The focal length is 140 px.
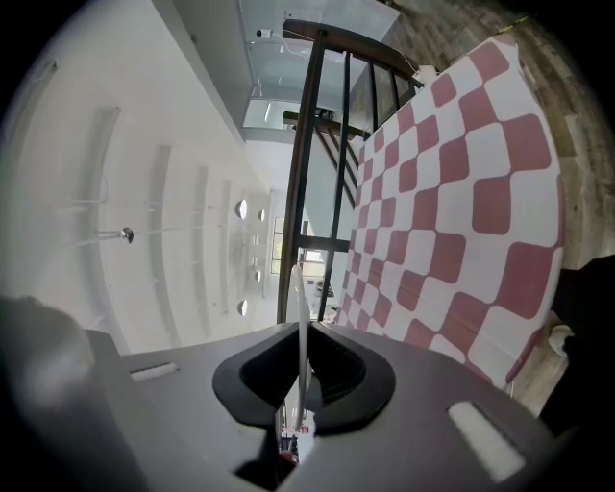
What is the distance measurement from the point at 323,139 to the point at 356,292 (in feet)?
7.720

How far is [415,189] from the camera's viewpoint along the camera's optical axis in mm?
279

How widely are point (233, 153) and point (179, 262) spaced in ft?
9.170

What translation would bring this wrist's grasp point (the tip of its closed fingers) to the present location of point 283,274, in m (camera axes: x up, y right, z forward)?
(-0.067, -0.107, 0.552)

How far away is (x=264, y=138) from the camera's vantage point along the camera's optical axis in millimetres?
2627

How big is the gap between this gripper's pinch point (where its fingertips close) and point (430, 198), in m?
0.327

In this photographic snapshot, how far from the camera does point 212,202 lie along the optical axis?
3.703 metres

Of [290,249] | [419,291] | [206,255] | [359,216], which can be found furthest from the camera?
[206,255]

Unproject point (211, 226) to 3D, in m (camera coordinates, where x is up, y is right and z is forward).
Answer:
(0.658, -2.890, 3.863)

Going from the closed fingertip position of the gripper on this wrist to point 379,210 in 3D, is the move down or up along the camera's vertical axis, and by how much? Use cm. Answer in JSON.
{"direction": "up", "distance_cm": 17.0}

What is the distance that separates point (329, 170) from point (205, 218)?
351.1cm

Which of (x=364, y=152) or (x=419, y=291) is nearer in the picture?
(x=419, y=291)

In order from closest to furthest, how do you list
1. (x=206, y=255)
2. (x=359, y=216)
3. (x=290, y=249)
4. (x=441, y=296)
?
1. (x=441, y=296)
2. (x=359, y=216)
3. (x=290, y=249)
4. (x=206, y=255)

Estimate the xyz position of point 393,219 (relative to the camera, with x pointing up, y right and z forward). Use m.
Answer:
(0.077, 0.227, 0.356)

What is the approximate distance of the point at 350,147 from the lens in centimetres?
200.4

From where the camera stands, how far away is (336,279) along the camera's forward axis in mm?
2090

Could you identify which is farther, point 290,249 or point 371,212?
point 290,249

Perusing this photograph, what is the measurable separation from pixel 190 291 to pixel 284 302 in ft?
13.186

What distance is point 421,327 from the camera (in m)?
0.228

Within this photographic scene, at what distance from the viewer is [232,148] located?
2.453 m

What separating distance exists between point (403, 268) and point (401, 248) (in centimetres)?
5.0

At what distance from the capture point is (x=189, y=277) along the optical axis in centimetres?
315.2

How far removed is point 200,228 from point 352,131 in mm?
4135

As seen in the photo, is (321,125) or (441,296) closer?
(441,296)

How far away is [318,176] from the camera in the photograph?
2039mm

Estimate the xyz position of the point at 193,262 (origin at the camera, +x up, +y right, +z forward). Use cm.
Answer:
(-38.5, -305.4, 327.6)

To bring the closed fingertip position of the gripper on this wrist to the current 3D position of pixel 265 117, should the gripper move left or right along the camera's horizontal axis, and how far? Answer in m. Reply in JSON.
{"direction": "left", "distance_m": 1.093}
